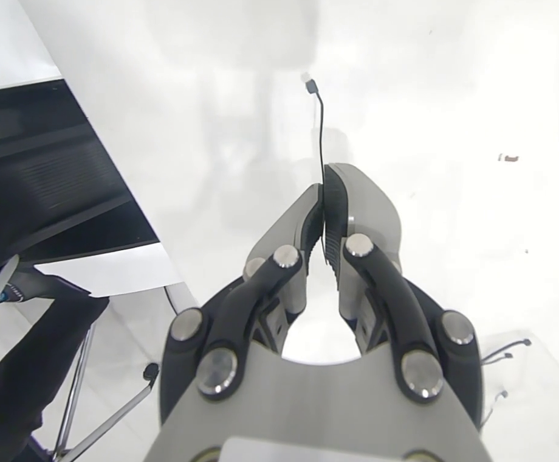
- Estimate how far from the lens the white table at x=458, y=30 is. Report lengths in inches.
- 3.8 inches
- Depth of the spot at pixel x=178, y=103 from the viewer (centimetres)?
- 12.9 centimetres
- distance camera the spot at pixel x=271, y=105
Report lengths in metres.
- 0.126 metres
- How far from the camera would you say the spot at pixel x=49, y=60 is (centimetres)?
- 39.5 centimetres
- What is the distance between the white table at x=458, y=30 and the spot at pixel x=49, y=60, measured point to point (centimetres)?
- 51.8 centimetres
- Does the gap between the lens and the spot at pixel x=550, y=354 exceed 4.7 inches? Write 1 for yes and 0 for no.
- 1
